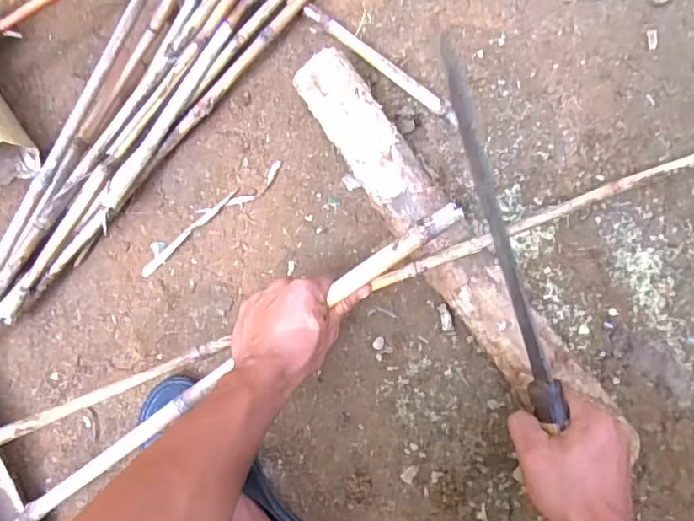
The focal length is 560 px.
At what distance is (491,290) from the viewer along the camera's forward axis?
541mm

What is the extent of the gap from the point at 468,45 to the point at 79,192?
454 millimetres

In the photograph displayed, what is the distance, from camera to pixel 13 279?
2.034 ft

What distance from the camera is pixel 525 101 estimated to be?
598 millimetres

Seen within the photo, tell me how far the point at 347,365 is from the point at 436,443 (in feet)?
0.410

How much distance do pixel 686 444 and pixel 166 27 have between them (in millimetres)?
702

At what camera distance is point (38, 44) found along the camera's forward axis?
68.5 cm

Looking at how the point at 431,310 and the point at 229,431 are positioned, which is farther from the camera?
the point at 431,310

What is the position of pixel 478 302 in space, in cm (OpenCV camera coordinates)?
(12.7, 4.0, 54.0)

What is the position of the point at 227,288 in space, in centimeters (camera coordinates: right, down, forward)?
(-13.5, 3.2, 63.4)

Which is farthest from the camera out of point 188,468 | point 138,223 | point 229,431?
point 138,223

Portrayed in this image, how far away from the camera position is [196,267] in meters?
0.640

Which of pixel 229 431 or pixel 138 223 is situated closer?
pixel 229 431

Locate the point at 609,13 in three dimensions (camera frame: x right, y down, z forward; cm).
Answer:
(28.4, -26.7, 60.7)

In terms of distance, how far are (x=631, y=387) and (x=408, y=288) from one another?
24.8 cm

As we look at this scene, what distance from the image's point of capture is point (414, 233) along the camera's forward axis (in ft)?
1.543

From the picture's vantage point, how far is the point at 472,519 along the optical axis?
580 millimetres

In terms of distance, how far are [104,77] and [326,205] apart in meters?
0.273

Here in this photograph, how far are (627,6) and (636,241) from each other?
258mm

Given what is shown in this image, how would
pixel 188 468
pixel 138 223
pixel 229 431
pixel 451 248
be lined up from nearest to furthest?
pixel 188 468
pixel 229 431
pixel 451 248
pixel 138 223

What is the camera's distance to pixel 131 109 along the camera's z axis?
0.614 metres

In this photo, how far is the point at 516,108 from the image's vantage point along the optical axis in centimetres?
59.9
